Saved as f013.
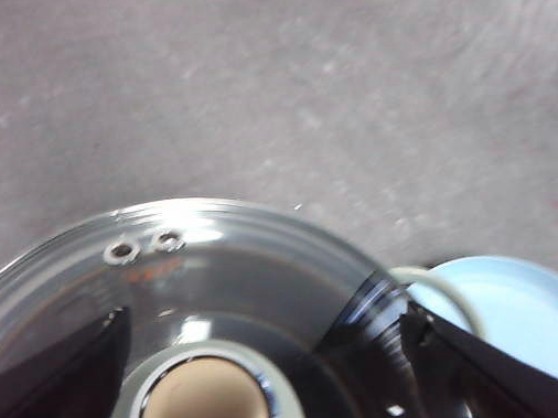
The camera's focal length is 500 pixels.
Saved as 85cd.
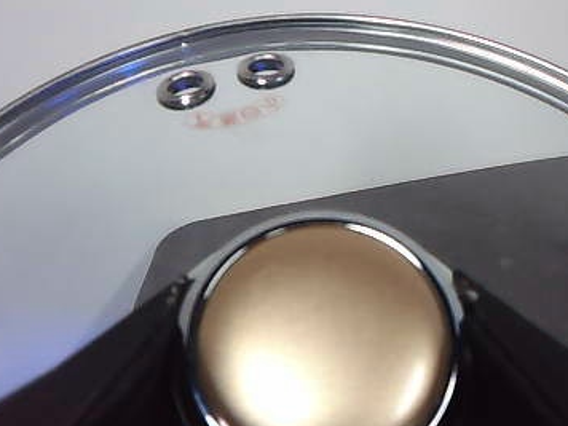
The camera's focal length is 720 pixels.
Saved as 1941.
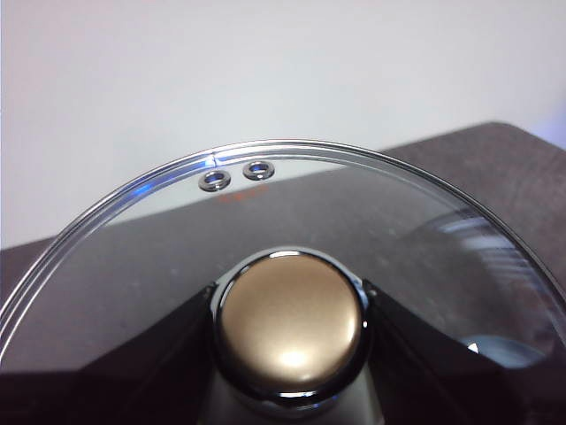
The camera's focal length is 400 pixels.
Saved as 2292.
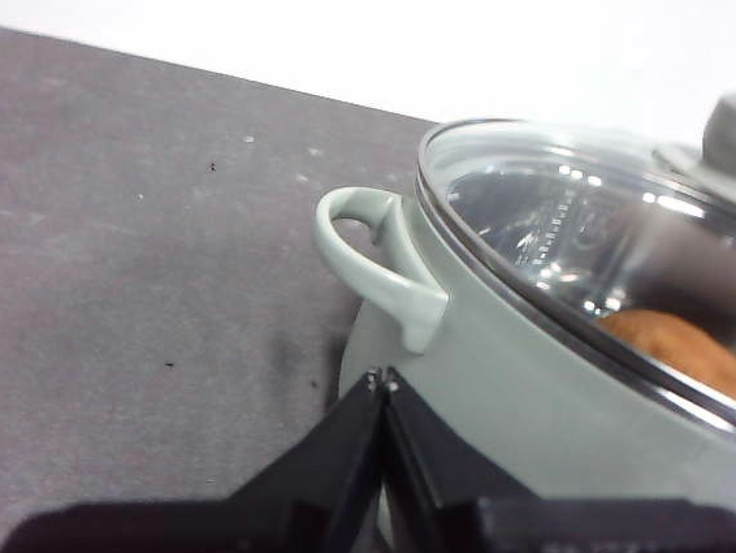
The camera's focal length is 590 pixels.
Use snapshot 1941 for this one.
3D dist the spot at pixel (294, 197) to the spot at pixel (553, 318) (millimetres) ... 739
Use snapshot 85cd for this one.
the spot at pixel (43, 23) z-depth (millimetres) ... 817
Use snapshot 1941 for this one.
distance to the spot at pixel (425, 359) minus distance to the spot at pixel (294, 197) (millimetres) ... -800
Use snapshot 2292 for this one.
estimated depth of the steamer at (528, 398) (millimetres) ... 168
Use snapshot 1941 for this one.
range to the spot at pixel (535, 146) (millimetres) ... 1022
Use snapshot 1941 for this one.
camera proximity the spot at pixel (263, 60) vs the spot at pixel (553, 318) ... spot at pixel (553, 318)
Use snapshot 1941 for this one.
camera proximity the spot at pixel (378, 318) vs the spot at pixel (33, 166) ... spot at pixel (378, 318)
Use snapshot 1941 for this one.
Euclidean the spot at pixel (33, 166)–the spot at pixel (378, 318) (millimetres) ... 774
